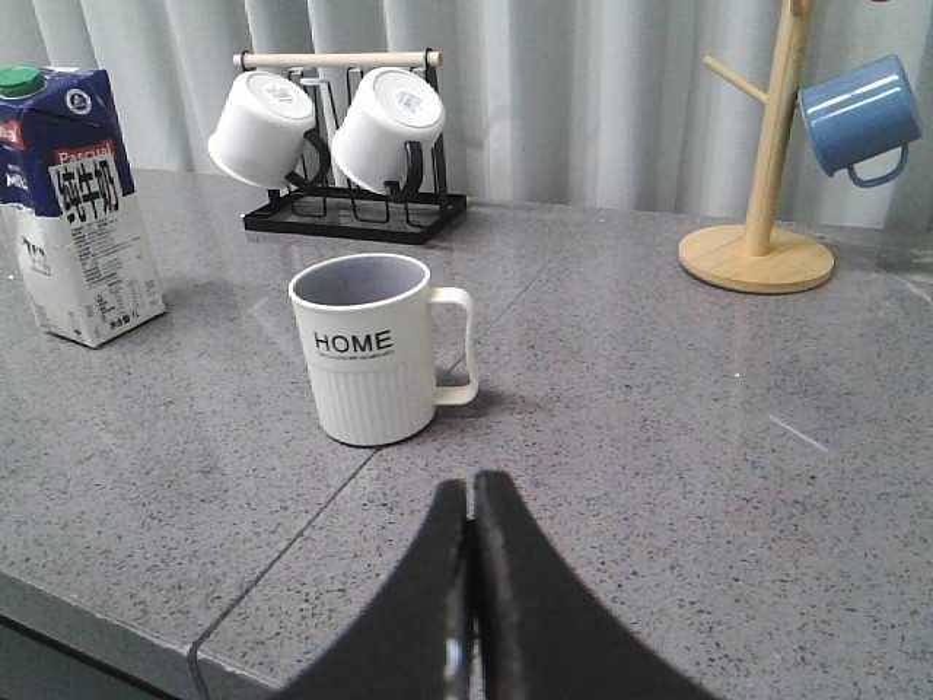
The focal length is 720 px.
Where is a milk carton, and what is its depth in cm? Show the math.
Pixel: (69, 204)
Edge pixels: (36, 69), (104, 342)
Apparent size = √((104 - 36)² + (342 - 69)²) = 281 px
True size ≈ 20.3 cm
Distance from the camera = focal length × true size / apparent size = 720 × 20.3 / 281 = 52.0 cm
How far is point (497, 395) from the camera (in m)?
0.48
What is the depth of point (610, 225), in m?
0.76
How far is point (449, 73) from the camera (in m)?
0.85
